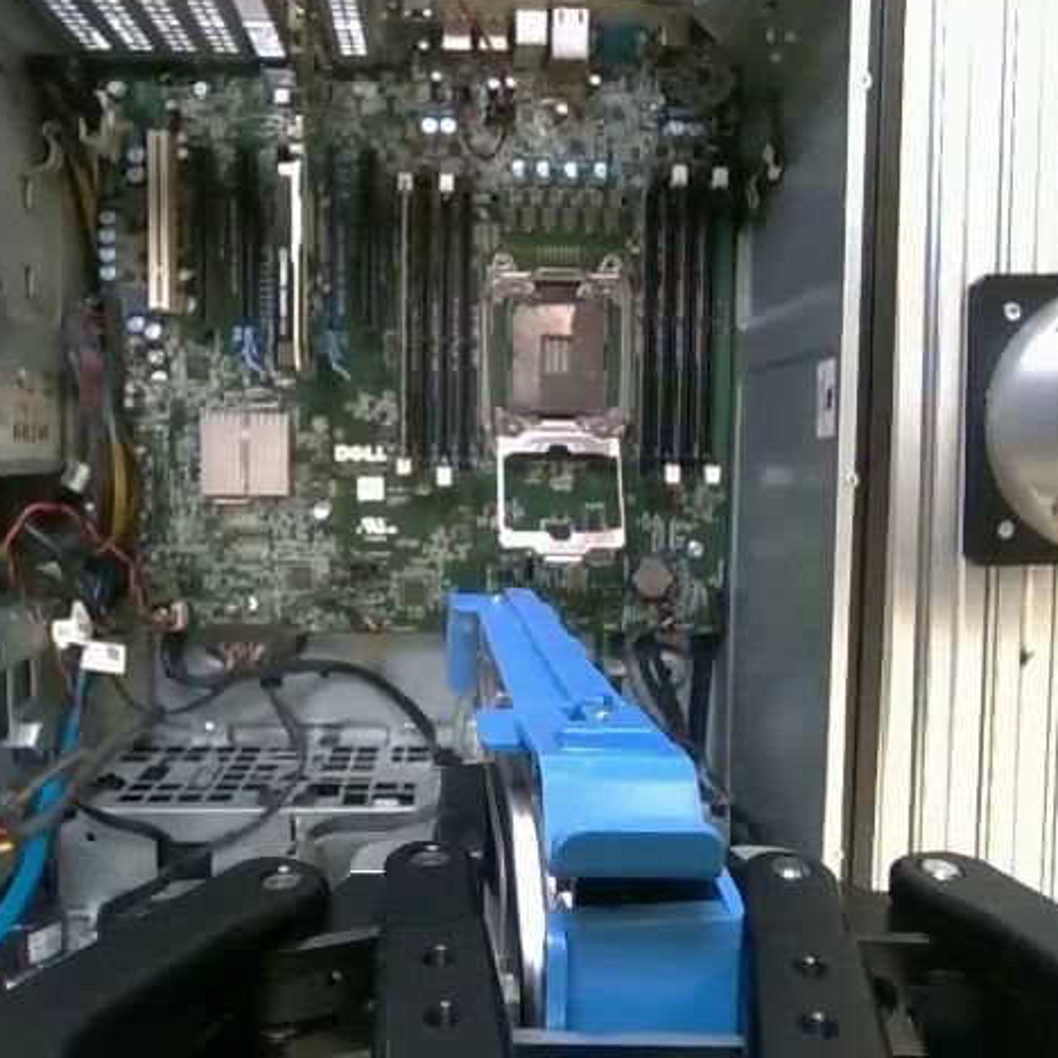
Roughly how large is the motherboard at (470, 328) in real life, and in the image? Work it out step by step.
Real size ≈ 30.8 cm
Edge pixels: (120, 328), (729, 328)
Size in the image = 729 - 120 = 609 px
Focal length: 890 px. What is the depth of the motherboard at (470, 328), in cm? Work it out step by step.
Distance from the camera = focal length * real size / size in the image = 890 * 30.8 / 609 = 45.0 cm
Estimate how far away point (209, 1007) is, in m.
0.09
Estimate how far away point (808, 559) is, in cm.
35.2
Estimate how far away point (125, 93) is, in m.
0.44
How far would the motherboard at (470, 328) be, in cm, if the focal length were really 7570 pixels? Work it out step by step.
Distance from the camera = focal length * real size / size in the image = 7570 * 30.8 / 609 = 382.9 cm
